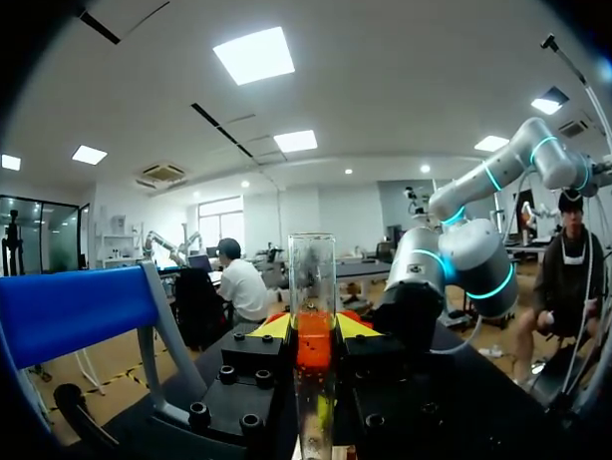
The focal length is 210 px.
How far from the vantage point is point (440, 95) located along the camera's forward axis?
1786 mm

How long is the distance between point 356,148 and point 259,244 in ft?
10.809

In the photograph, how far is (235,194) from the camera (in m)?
5.304

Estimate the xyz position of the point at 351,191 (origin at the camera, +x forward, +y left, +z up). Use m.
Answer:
(5.223, -1.143, 0.988)

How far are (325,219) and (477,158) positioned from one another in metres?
4.053

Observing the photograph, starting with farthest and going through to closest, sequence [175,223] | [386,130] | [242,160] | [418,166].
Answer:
[175,223] → [418,166] → [242,160] → [386,130]

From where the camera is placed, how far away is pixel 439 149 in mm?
3300

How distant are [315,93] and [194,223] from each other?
5.007 metres

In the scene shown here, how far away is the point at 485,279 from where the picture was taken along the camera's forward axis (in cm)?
22.4

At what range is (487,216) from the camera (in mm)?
4438

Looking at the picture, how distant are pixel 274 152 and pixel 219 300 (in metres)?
2.839

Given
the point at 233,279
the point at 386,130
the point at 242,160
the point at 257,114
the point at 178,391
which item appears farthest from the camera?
the point at 242,160

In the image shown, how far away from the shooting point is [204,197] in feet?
16.794

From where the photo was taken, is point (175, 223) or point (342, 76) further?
point (175, 223)

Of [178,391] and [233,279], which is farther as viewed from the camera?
[233,279]

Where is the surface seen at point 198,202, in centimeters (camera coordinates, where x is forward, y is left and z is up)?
(544.7, 304.4, 80.9)

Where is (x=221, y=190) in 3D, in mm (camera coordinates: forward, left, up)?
(4814, 2048, 978)

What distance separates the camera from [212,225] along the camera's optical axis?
5503 mm

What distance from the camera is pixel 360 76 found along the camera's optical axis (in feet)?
5.552

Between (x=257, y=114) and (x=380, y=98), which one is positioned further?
(x=257, y=114)

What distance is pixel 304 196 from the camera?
5308 millimetres

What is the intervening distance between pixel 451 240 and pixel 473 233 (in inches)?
1.80

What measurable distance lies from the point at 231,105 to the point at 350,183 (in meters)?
3.779
